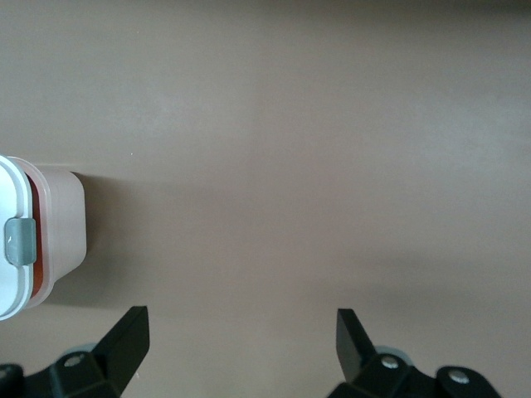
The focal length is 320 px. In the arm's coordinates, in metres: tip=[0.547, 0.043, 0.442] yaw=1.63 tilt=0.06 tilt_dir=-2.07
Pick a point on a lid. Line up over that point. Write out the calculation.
Lid: at (17, 224)
Spot straight below the gripper: (272, 212)
Offset right in the picture ≈ -0.351 m
Offset up in the picture ≈ 0.007 m (measured parallel to the ground, though from here the point appears below the landing spot)
Picture right, in the arm's axes = (cos(yaw), sin(yaw)) = (cos(1.63), sin(1.63)) = (-0.059, 0.998)
Picture up, in the arm's axes = (-sin(yaw), cos(yaw)) = (-0.998, -0.059)
Move = offset right · picture right + offset up · picture up = -0.351 · (-0.059, 0.998) + 0.007 · (-0.998, -0.059) = (0.014, -0.351) m
New position = tip + move = (0.547, 0.043) + (0.014, -0.351) = (0.561, -0.308) m
Length of the move = √(0.014² + (-0.351)²) = 0.351 m
Already lined up (within 0.02 m)? 0.351 ≥ 0.02, so no
